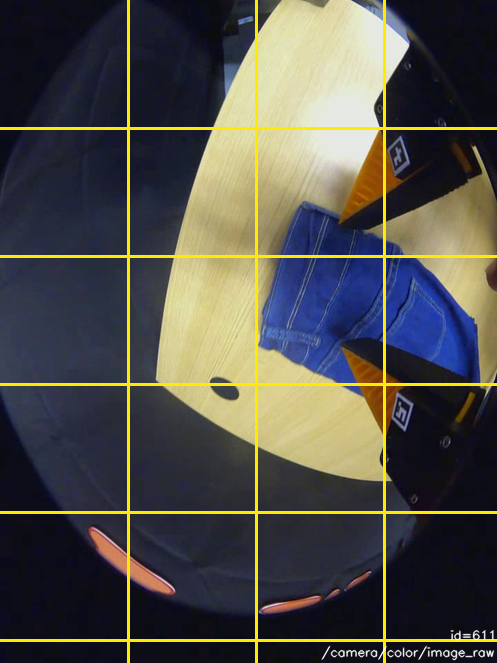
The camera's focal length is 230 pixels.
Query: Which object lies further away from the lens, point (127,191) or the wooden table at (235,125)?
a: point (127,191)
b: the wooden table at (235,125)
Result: a
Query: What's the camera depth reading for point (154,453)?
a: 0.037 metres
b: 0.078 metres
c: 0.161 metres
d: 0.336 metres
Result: d
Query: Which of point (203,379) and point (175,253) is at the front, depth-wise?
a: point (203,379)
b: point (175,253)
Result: b
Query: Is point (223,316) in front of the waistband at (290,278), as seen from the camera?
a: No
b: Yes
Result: a
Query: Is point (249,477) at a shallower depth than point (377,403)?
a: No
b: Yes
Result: a
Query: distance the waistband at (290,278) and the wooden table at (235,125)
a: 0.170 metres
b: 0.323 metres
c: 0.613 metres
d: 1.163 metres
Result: a
